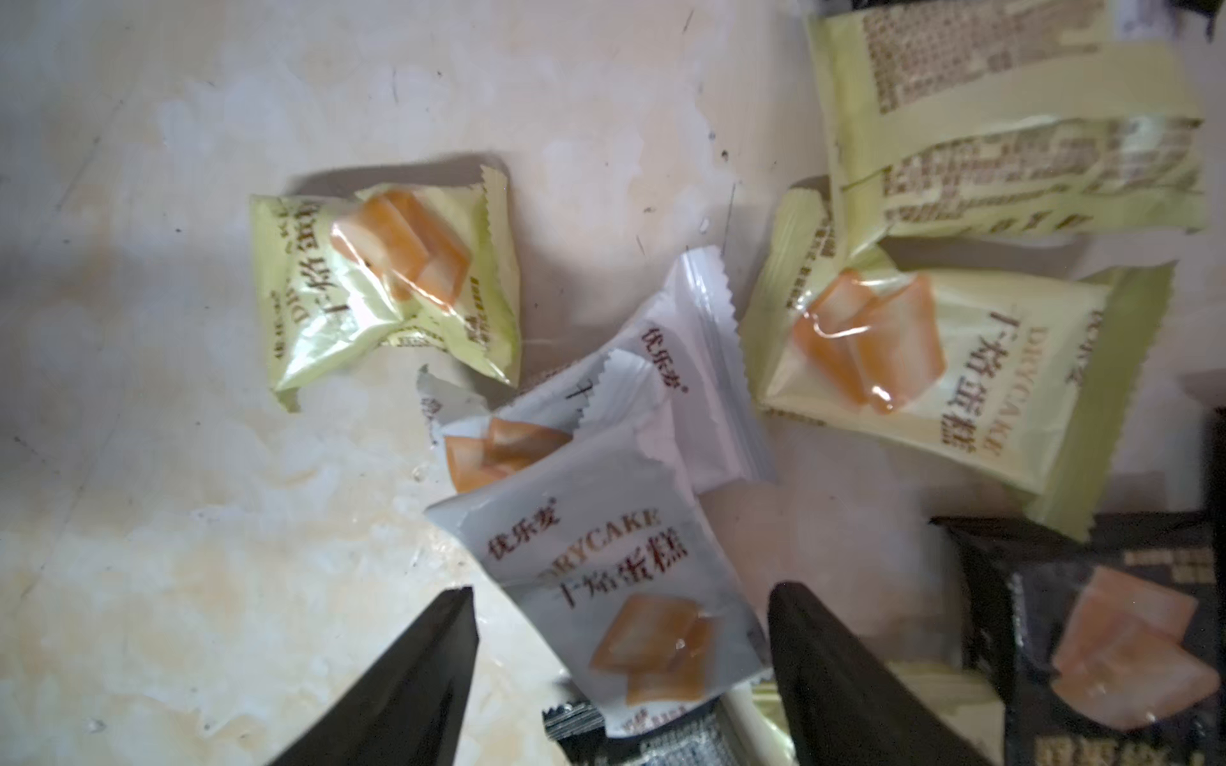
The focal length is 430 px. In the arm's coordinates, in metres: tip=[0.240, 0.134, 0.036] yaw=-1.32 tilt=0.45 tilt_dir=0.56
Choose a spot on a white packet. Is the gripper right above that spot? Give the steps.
White packet: pixel (597, 549)
Going straight down, the gripper lands at: (618, 621)
Offset right in the image ≈ -0.004 m
Offset up in the image ≈ 0.017 m
Image right, in the arm's axes = (cos(yaw), sin(yaw)) = (cos(-1.32), sin(-1.32)) = (0.248, -0.969)
Image up, in the arm's axes = (-sin(yaw), cos(yaw)) = (0.969, 0.248)
Move = offset right × image right + offset up × image up = -0.004 × (0.248, -0.969) + 0.017 × (0.969, 0.248) = (0.015, 0.008) m
Target = tip + move = (0.240, 0.134) + (0.015, 0.008) = (0.255, 0.142) m
Length of the move = √(0.015² + 0.008²) = 0.017 m
Lined up (within 0.02 m)? 0.017 < 0.02, so yes
